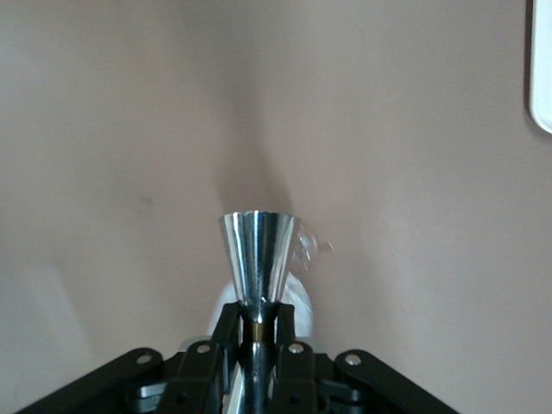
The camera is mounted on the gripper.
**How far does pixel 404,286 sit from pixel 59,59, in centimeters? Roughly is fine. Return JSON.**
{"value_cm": 48}

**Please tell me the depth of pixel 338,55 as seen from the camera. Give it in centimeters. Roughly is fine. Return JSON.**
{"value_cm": 33}

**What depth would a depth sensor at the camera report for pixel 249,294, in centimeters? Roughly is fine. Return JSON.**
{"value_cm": 15}

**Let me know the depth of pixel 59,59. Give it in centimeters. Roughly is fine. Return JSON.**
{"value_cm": 38}

